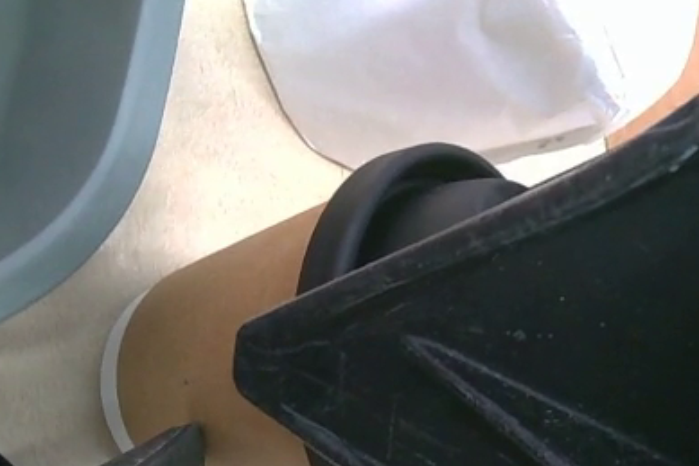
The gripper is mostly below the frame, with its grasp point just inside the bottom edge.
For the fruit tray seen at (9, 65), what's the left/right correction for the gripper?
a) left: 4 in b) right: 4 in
a
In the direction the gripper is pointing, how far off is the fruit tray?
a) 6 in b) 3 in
b
